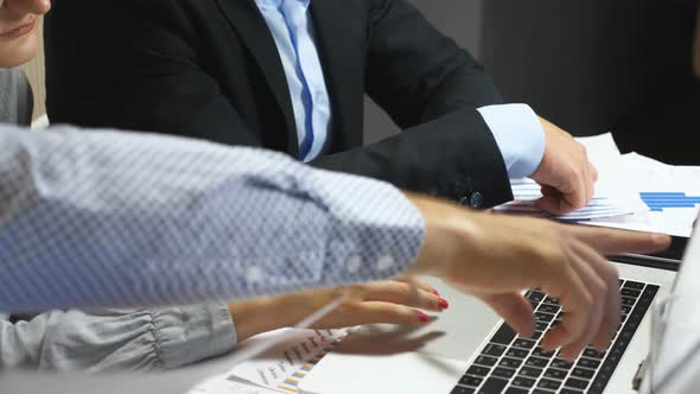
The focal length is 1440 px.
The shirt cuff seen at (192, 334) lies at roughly 51.2 in from the camera.
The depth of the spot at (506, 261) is 43.3 in.
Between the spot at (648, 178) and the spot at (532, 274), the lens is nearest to the spot at (532, 274).
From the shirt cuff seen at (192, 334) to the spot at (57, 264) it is 11.5 in.
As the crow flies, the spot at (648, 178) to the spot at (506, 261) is 24.2 in.
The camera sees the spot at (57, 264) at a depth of 40.4 in.
